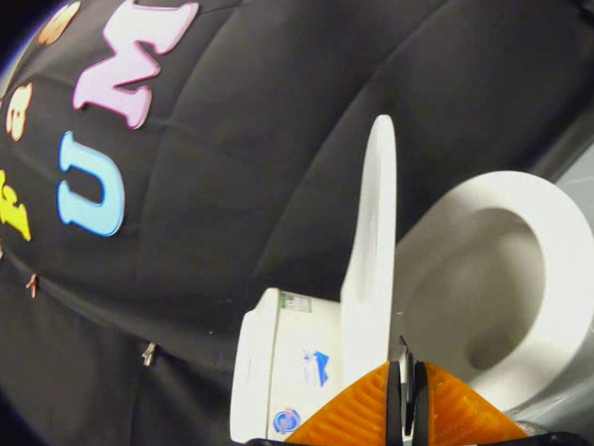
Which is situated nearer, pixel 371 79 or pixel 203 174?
pixel 371 79

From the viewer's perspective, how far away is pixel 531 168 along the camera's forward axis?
2.198ft

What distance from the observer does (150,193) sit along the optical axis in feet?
2.723

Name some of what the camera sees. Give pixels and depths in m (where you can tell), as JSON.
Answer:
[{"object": "bowl", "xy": [479, 289]}, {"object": "tank", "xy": [276, 363], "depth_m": 0.498}, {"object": "seat ring", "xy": [564, 269]}]

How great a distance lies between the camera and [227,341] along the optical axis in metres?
1.333

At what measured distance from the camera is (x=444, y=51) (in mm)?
514

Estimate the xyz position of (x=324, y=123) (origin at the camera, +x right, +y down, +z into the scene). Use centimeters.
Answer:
(4.8, -25.6, 67.1)

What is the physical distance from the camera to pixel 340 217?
83.8 cm

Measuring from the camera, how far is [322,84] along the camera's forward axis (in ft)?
1.995

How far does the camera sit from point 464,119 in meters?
0.613

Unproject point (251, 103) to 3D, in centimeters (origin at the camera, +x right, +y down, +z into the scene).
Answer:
(-12.2, -30.2, 65.0)

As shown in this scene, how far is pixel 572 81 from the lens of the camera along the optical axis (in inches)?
18.59

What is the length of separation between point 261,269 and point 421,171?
1.970 ft

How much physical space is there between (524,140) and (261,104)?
2.192 feet

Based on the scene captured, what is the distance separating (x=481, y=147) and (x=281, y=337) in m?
0.684

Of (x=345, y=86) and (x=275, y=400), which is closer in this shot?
(x=275, y=400)

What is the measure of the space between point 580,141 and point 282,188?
830 millimetres
